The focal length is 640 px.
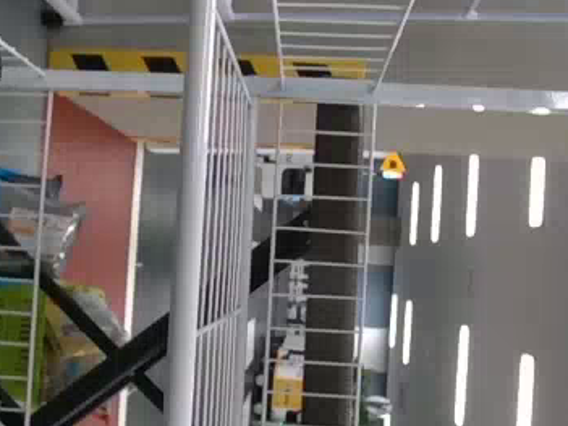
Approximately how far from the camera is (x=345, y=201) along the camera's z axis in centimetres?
52.6

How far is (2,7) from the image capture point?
1.482 meters

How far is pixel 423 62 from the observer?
5.074 feet

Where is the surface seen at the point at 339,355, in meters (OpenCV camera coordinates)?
(0.045, 0.117, 0.521)

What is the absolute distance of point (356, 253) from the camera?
52.6 cm

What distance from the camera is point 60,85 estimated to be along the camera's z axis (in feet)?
1.742

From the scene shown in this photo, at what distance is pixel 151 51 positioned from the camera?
160.2 cm

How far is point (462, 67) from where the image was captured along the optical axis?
1538mm

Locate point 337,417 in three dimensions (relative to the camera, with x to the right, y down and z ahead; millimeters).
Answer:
(43, 167, 517)

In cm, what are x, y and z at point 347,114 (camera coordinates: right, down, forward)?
(5.2, -8.2, 53.8)

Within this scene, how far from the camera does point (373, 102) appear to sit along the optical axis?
1.731ft

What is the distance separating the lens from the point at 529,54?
1527mm
